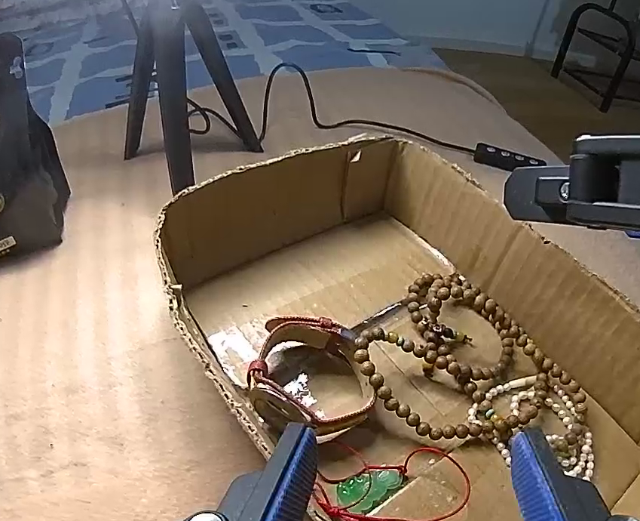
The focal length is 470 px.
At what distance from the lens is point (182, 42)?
0.28m

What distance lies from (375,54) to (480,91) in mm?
175

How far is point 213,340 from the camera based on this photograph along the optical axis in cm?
24.2

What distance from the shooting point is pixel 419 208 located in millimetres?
302

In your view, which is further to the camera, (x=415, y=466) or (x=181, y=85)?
(x=181, y=85)

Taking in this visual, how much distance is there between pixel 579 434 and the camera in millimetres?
193

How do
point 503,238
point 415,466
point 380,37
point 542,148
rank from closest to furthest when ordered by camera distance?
point 415,466 → point 503,238 → point 542,148 → point 380,37

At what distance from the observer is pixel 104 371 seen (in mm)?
232

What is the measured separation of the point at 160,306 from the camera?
0.877 ft

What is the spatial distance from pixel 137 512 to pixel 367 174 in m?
0.24

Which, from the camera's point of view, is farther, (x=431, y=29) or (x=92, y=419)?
(x=431, y=29)

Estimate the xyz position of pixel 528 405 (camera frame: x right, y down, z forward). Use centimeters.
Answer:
(10.5, 7.4, 21.3)

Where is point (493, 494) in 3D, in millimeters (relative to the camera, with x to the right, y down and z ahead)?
(76, 106, 181)

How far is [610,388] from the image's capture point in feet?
0.69

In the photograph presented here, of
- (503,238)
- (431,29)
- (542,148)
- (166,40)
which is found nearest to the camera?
(503,238)

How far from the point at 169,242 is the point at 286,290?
7.4 cm

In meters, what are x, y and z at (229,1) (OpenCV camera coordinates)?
(-0.220, -0.562, 0.895)

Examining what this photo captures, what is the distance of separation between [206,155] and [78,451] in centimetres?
26.7

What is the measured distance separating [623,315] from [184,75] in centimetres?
30.5

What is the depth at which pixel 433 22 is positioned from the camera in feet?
5.42

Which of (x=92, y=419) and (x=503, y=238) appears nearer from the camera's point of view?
(x=92, y=419)

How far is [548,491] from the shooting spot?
77mm

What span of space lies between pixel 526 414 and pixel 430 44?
1.84m
